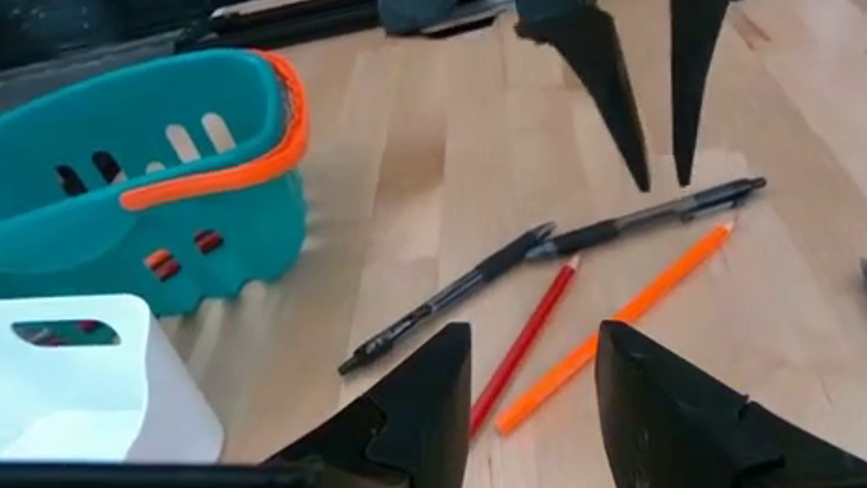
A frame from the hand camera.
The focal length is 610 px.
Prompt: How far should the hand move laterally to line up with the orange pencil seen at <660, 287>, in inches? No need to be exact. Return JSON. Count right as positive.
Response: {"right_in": 3}

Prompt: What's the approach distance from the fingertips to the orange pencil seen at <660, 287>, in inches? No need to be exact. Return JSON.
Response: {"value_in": 7}

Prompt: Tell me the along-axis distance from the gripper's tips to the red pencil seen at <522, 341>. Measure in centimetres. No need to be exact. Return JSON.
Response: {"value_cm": 16}

